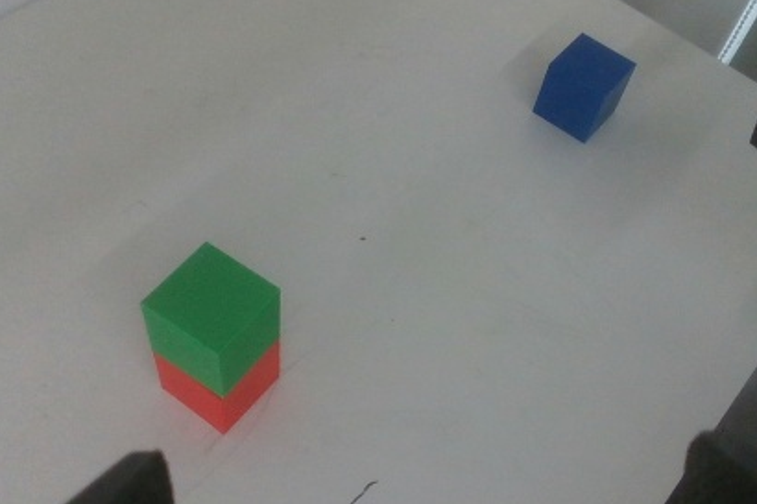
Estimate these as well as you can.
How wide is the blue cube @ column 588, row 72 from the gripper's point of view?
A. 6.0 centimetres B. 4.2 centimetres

A

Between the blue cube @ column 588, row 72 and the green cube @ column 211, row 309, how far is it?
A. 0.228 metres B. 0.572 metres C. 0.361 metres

C

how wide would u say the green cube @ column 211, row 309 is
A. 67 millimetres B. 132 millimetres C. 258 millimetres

A

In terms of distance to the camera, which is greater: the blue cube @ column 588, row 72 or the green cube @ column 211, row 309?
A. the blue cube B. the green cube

A

